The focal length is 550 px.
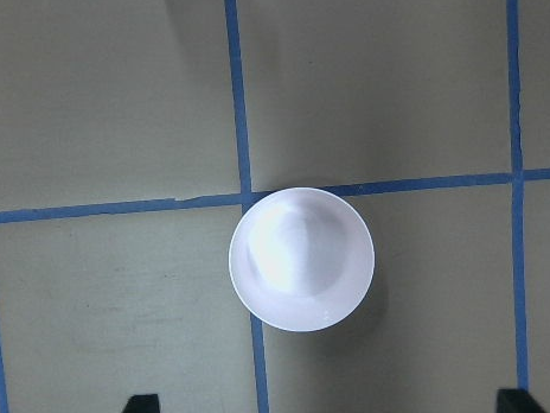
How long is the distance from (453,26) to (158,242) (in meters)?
0.320

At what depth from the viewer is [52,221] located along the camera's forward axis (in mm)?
494

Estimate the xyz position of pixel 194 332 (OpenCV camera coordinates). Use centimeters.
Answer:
(-7.3, 11.5, 50.2)

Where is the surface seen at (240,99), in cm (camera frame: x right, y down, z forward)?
(-3.1, -9.4, 48.1)

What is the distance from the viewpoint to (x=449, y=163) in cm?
48.3

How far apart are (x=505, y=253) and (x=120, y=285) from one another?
0.348m

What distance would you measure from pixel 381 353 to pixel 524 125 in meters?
0.239

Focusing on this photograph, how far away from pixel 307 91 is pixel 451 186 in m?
0.152

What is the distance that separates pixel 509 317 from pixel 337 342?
15.7cm

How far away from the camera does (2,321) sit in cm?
50.4

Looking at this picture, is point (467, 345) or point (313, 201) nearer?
point (313, 201)

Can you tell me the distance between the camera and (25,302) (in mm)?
502

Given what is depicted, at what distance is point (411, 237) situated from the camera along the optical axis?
491 mm

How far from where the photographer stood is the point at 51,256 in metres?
0.497

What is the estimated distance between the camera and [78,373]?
1.665ft

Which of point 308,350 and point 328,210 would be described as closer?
point 328,210

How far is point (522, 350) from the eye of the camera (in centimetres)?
49.9

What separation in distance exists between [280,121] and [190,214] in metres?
0.115

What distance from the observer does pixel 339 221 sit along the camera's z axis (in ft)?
1.536

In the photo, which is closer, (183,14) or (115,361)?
(183,14)

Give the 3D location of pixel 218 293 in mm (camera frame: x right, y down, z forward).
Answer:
(-51, 79, 498)
